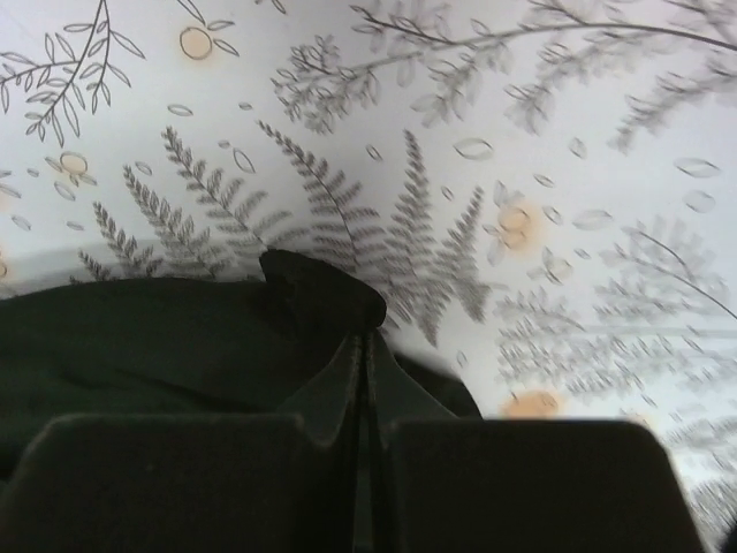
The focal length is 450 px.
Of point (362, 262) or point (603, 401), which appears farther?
point (603, 401)

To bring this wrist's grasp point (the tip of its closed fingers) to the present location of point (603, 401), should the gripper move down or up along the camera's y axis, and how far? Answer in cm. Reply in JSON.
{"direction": "down", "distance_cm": 2.9}

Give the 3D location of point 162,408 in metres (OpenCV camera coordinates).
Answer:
(-0.081, 0.050, 0.177)

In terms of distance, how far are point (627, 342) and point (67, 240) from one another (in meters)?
0.202

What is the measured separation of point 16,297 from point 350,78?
14.3 centimetres

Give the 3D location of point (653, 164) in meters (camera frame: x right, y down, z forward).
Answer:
(0.085, -0.035, 0.133)

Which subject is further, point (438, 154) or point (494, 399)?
point (494, 399)

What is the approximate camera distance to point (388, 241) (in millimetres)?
149

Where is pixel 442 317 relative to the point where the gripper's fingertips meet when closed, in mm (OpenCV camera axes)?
(28, -6, 13)

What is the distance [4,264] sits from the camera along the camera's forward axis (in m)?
0.159

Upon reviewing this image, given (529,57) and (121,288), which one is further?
(121,288)

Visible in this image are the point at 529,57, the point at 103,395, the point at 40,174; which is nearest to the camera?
the point at 529,57

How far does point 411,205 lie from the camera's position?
14.3 centimetres

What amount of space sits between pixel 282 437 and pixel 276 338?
132 mm

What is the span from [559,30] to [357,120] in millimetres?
58

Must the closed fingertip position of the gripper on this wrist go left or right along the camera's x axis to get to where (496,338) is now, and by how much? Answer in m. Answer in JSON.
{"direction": "right", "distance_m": 0.048}

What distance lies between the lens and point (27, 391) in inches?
6.92

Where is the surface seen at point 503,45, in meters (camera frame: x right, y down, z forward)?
(0.036, -0.063, 0.120)

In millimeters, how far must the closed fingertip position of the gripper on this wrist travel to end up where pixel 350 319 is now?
10

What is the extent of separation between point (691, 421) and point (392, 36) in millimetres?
186

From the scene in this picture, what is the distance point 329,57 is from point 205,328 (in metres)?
0.100

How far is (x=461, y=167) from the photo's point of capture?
0.447 feet

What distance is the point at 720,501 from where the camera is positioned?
206 mm

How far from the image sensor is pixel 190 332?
163 millimetres

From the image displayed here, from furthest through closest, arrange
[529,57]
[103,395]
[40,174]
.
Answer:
[103,395]
[40,174]
[529,57]

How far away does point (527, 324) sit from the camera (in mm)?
163

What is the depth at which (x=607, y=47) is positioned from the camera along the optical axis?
119 millimetres
